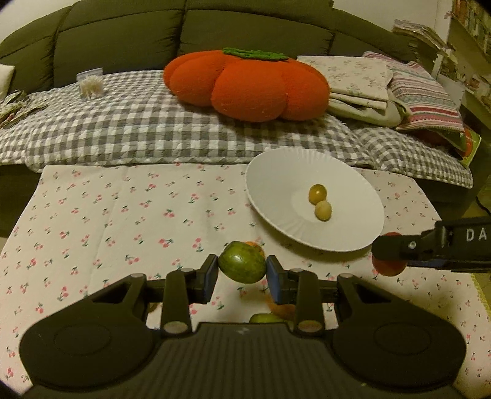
Query: Jaw opening for the green fruit at <241, 262>? Give it in cm. Return JSON.
Result: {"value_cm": 3.1}
Query: What's the 3D distance the orange pumpkin cushion at <249, 86> to the grey-and-white checked quilted blanket at <138, 123>? Give it in cm. Return JSON.
Result: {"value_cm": 20.0}
Query: how far away is the grey-and-white checked quilted blanket from the camera in this shot
Give it in cm. Return JSON.
Result: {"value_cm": 35.4}
Query: the depth at the cherry-print cloth? Give it in cm. Return JSON.
Result: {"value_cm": 25.9}
